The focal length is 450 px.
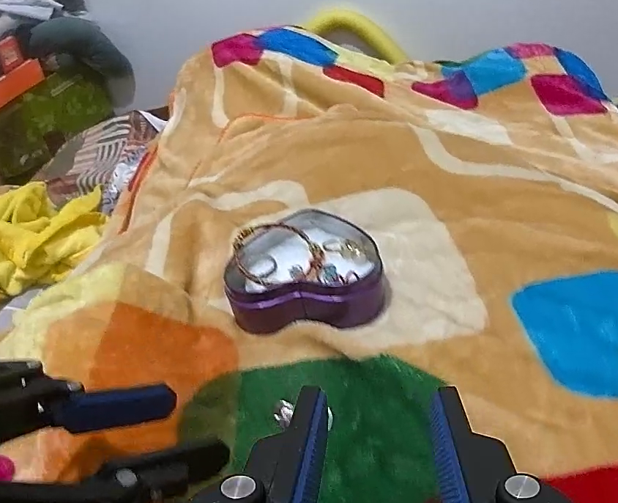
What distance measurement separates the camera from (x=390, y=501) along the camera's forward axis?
177 mm

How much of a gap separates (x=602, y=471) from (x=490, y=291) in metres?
0.141

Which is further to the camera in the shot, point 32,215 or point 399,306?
point 32,215

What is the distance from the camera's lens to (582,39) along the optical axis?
1.189 meters

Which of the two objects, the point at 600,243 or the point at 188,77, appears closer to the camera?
the point at 600,243

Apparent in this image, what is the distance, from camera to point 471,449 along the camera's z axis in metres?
0.083

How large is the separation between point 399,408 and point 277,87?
571 mm

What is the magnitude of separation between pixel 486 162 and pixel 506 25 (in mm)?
1195

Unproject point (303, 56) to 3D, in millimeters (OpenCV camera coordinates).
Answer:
(-17, -336, 732)

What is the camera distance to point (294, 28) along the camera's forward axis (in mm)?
841

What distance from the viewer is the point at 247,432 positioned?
22.6cm

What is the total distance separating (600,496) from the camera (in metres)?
0.143

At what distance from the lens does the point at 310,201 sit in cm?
38.9

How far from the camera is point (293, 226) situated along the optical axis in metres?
0.341

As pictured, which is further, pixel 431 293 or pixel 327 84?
pixel 327 84

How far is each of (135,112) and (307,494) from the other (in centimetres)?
123.6

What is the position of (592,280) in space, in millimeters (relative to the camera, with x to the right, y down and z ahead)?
(184, 16, 254)

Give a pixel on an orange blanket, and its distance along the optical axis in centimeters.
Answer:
[532, 215], 32.0 centimeters
